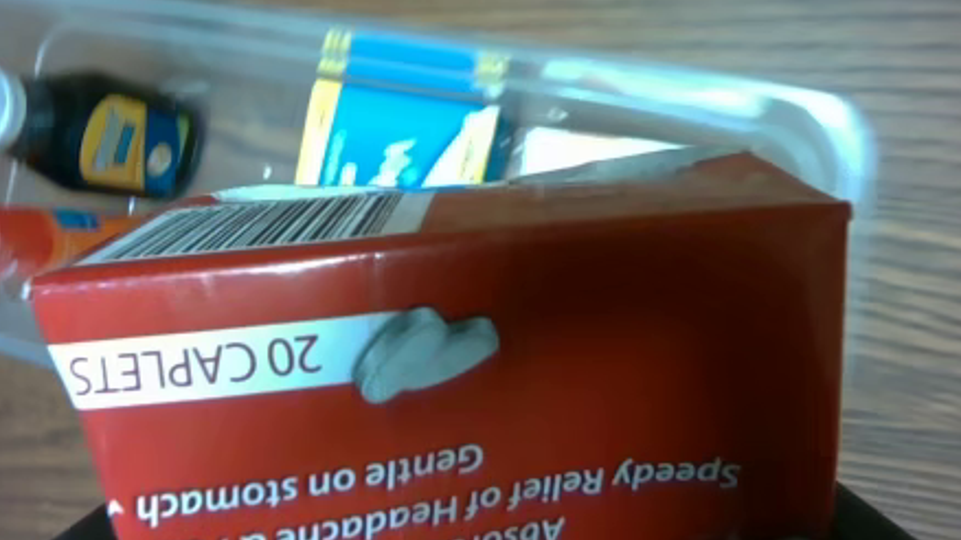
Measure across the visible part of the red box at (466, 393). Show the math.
True size ≈ 6.6 cm
Edges: (87, 429), (841, 358)
Size in the image = √((841 - 87)² + (429 - 358)²) = 757 px
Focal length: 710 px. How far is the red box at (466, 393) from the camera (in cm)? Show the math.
Distance = focal length × true size / size in the image = 710 × 6.6 / 757 = 6.2 cm
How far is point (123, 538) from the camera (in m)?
0.061
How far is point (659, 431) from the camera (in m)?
0.064
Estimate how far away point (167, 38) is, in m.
0.359
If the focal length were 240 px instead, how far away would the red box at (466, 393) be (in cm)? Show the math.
Distance = focal length × true size / size in the image = 240 × 6.6 / 757 = 2.1 cm
